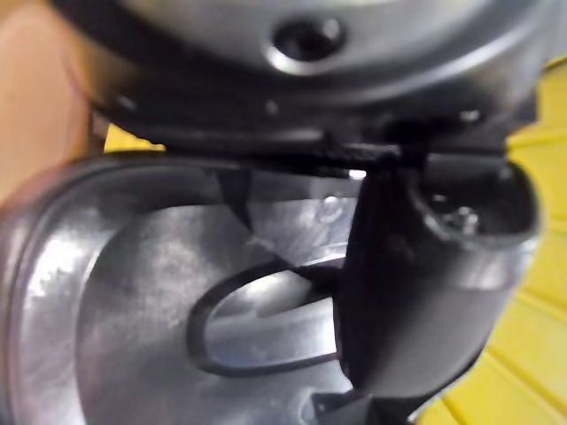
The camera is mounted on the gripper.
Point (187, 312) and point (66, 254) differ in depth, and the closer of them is point (66, 254).
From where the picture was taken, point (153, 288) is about 8.3 cm away.
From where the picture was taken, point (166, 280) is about 8.4 cm away.
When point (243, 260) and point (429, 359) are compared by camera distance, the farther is point (243, 260).
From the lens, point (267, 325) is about 10.1 cm away.
